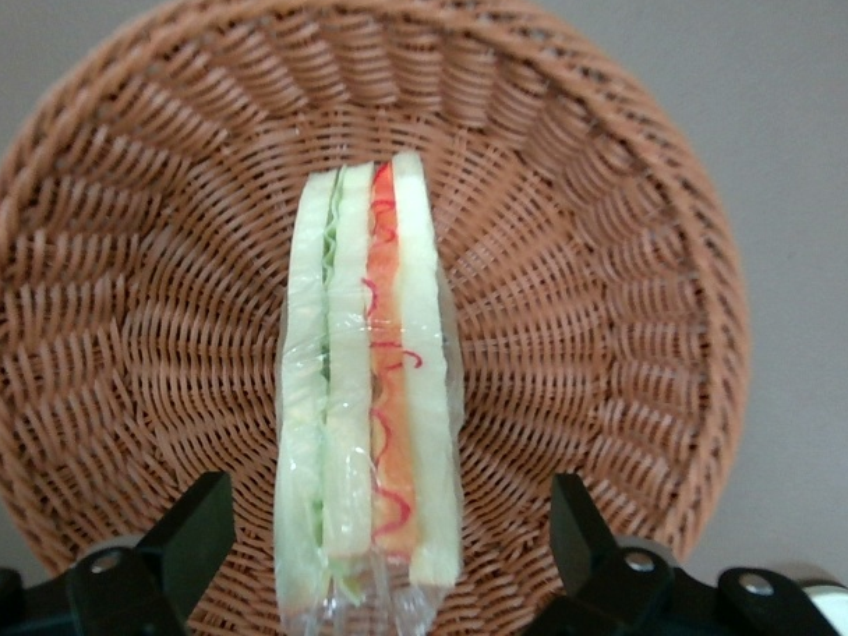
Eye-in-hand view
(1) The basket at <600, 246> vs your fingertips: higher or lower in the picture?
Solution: In the picture, the basket at <600, 246> appears higher than the fingertips.
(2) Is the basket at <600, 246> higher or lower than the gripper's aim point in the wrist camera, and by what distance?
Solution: Should be 6.7 cm up.
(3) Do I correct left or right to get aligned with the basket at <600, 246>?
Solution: I'd say right.
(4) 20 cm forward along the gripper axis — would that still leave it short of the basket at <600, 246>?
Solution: No
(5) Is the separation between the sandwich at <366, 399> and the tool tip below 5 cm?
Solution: Yes
